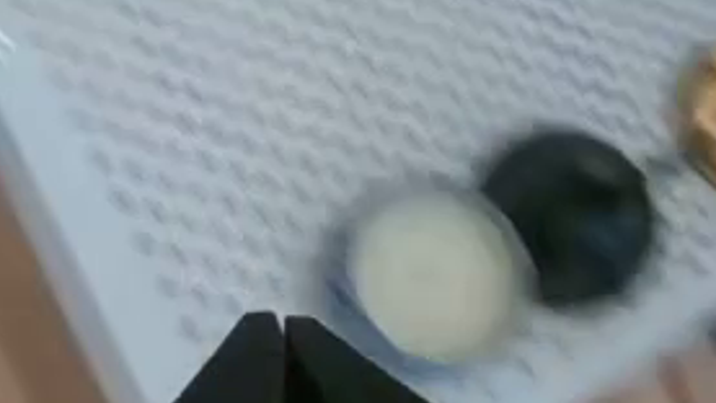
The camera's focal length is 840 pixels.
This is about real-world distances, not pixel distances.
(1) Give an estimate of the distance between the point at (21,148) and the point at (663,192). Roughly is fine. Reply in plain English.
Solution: About 233 mm, straight-line.
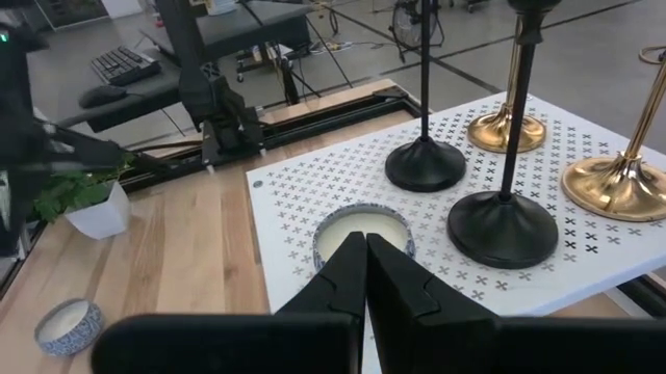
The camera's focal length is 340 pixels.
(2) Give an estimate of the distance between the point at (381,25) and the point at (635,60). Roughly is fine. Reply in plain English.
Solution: About 2311 mm, straight-line.
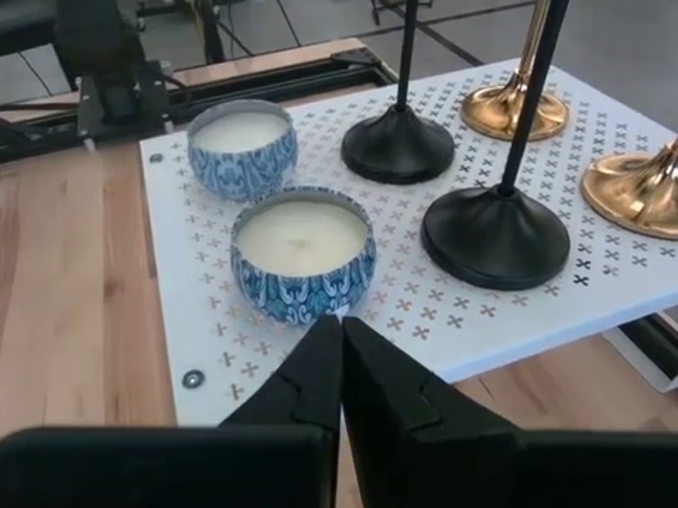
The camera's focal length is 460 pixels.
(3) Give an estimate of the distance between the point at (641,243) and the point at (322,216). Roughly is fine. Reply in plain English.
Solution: About 155 mm, straight-line.
